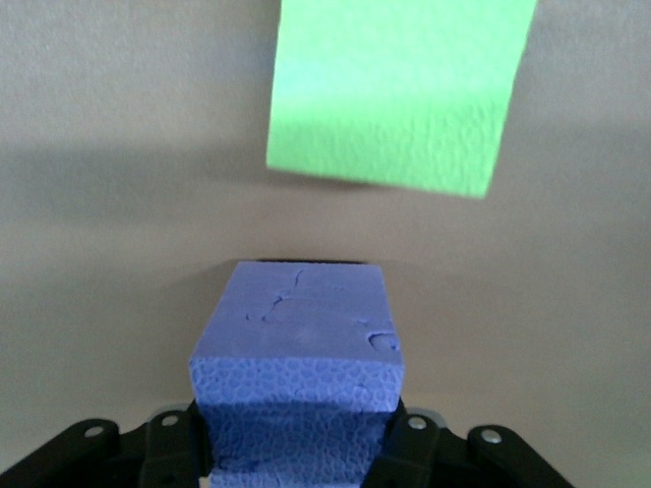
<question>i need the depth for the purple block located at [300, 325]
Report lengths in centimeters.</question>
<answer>Its depth is about 12.1 cm.</answer>
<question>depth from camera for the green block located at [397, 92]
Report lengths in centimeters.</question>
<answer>Roughly 9.5 cm.</answer>
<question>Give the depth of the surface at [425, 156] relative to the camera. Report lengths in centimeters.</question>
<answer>About 10.0 cm from the camera.</answer>
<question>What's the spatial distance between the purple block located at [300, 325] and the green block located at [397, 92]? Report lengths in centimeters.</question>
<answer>approx 7.1 cm</answer>
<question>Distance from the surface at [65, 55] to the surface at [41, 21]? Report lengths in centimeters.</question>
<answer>Around 1.2 cm, point to point.</answer>
